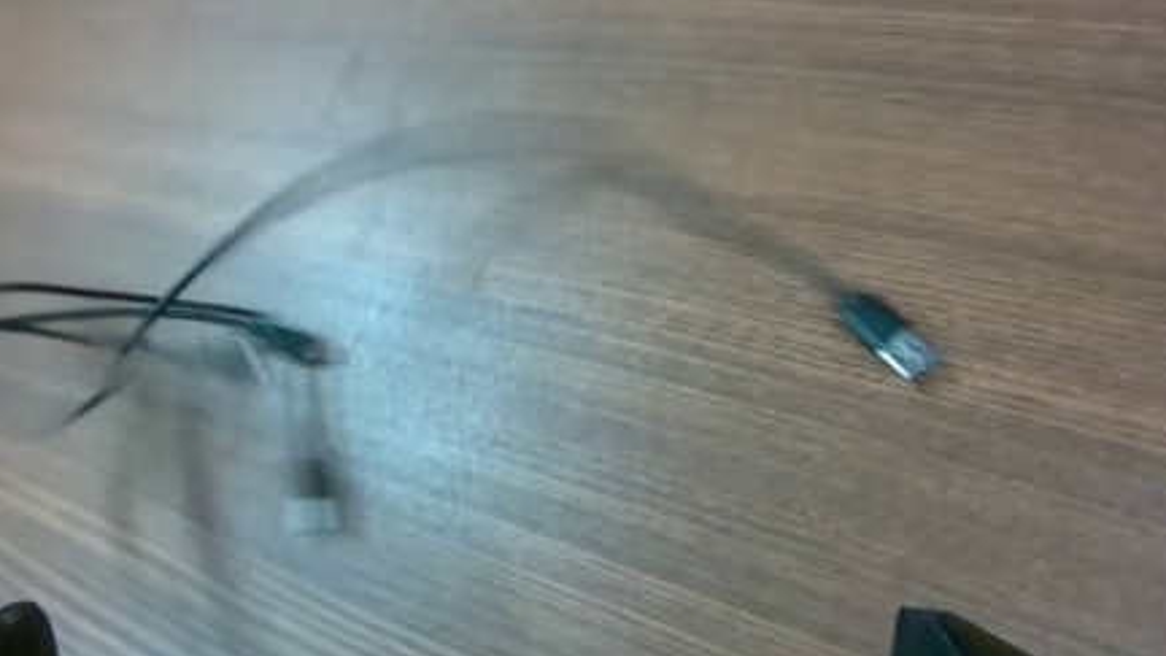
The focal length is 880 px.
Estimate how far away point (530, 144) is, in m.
0.356
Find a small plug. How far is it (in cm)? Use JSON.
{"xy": [875, 322], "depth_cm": 28.5}
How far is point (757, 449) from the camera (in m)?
0.287
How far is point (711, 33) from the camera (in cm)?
34.2
